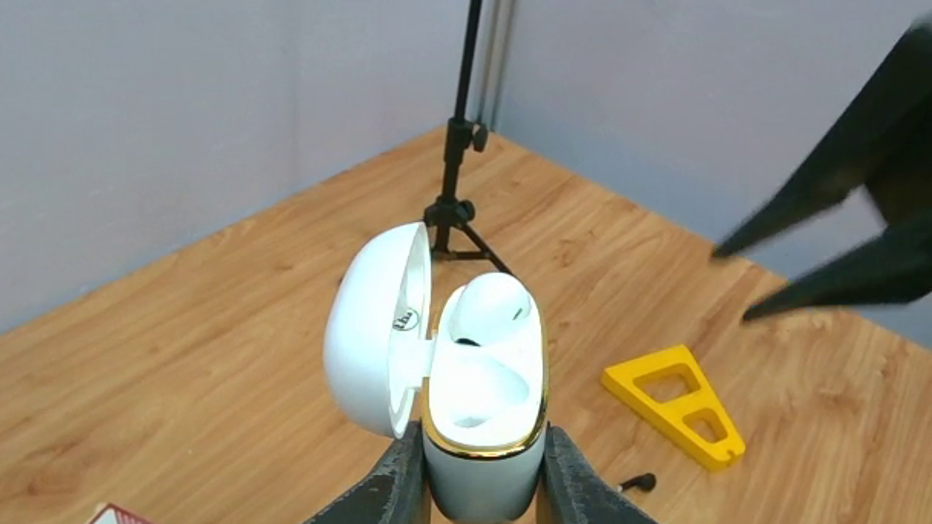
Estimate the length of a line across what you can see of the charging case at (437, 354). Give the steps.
Real size ~ 4.7 cm
Edges: (349, 266), (541, 457)
Apparent size = sqrt((541 - 349)**2 + (457 - 266)**2) = 271 px
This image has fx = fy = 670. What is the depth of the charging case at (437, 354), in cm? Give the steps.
Depth = focal length * real size / apparent size = 670 * 4.7 / 271 = 11.6 cm
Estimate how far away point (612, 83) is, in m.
0.831
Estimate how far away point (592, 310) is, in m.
0.676
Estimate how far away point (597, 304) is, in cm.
68.5
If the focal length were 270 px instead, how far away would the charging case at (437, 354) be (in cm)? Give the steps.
Depth = focal length * real size / apparent size = 270 * 4.7 / 271 = 4.7 cm
